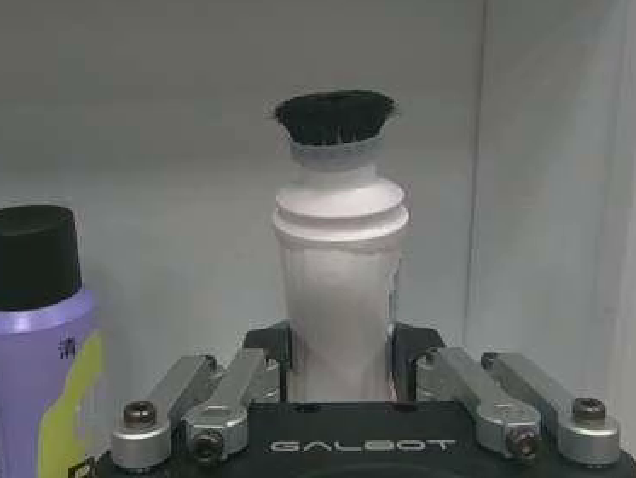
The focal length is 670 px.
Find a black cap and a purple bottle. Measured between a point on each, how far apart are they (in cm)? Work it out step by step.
Black cap: pixel (24, 258), depth ≈ 21.0 cm
Purple bottle: pixel (33, 335), depth ≈ 21.3 cm
Gap in the image plane ≈ 2.5 cm
Depth gap = 21.3 − 21.0 = 0.3 cm
Straight-line distance = √(gap in the image plane² + depth gap²) = √(2.5² + 0.3²) = 2.5 cm
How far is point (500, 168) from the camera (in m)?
0.306
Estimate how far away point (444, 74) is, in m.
0.309
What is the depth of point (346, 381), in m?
0.193
